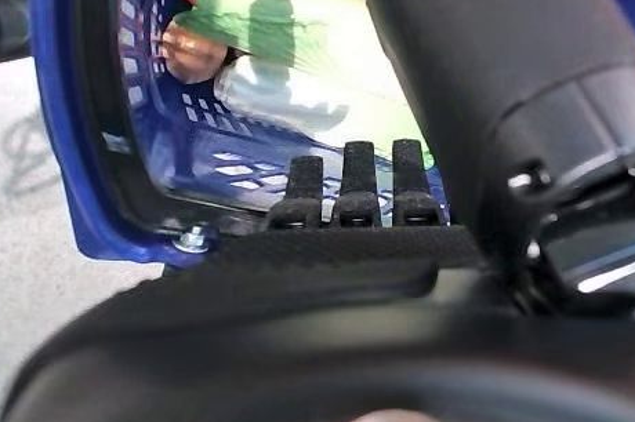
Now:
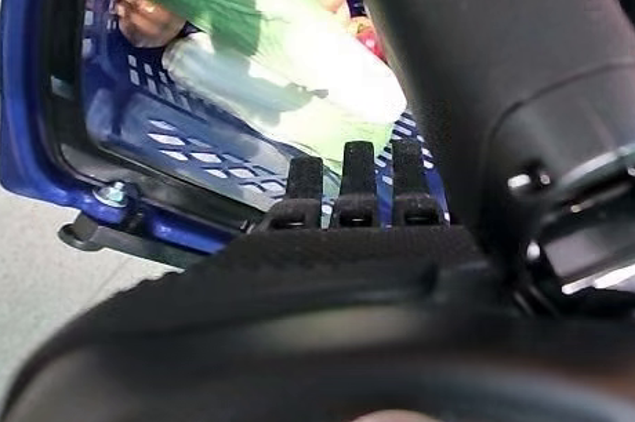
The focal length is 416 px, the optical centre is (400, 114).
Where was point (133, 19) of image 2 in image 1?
[178, 58]
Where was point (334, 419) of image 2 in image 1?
on the gripper
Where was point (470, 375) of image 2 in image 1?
on the gripper
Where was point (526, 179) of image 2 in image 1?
on the gripper
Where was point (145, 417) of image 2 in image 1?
on the gripper
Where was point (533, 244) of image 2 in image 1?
on the gripper
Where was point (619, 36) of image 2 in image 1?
on the gripper
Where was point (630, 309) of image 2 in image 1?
on the gripper
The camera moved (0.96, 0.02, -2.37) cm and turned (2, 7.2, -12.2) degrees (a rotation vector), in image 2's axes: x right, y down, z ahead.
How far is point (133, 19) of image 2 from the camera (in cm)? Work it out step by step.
Match in image 1: (178, 58)
Lens distortion: small
With the camera's turn undone = (178, 58) rotated by (-2, -7.2, 12.2) degrees = (125, 14)
Parallax in x = 125 - 133 = -8 px, too small to triangulate
Depth by eye: about 39.7 cm
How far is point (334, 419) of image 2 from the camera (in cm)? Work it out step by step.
Match in image 1: it moves with the camera, so can't triangulate
Depth by eye: about 4.8 cm
